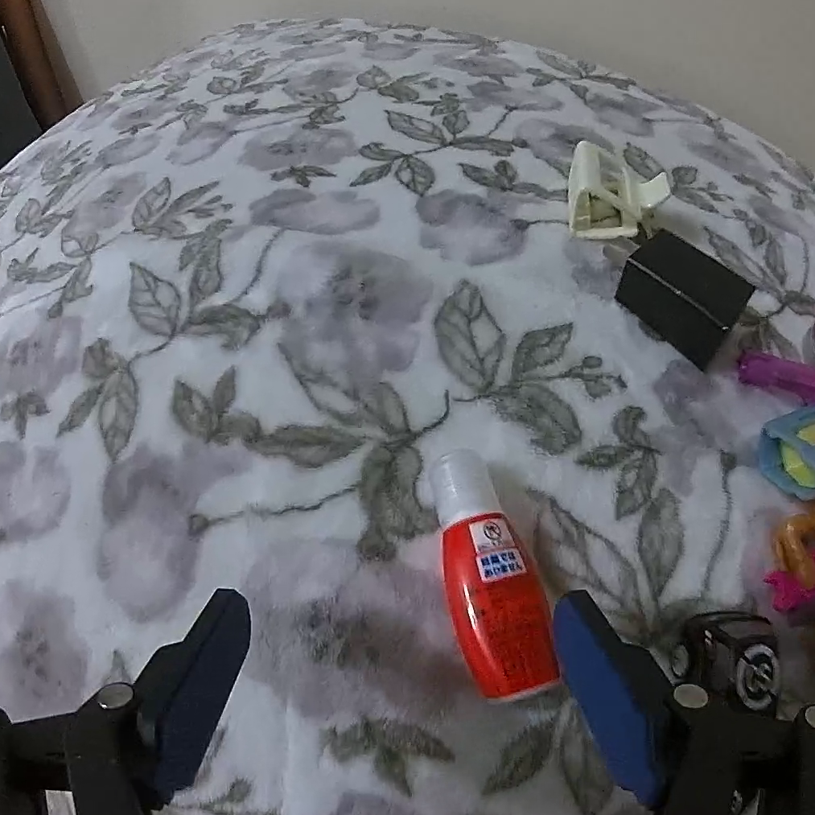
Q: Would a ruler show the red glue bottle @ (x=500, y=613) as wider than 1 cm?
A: yes
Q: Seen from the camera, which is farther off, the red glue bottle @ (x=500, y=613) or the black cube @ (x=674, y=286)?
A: When the red glue bottle @ (x=500, y=613) and the black cube @ (x=674, y=286) are compared by camera distance, the farther is the black cube.
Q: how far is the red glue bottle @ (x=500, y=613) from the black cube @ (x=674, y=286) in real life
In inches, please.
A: The 3D distance between the black cube @ (x=674, y=286) and the red glue bottle @ (x=500, y=613) comes to 6 in.
